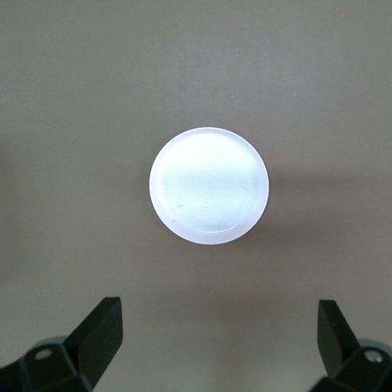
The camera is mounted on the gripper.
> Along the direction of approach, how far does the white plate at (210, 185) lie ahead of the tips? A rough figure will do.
Something like 37 centimetres.
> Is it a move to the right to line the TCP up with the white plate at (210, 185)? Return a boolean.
false
